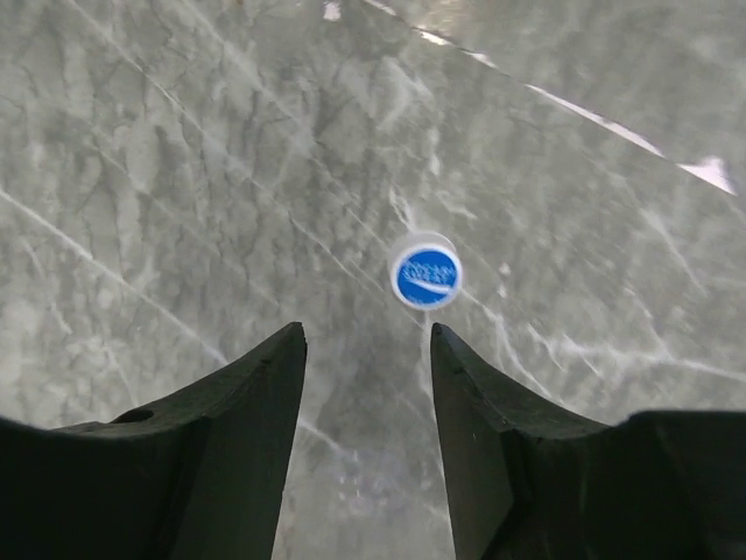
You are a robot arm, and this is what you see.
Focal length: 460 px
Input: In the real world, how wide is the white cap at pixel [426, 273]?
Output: 0.030m
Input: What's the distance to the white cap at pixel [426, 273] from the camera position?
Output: 0.184m
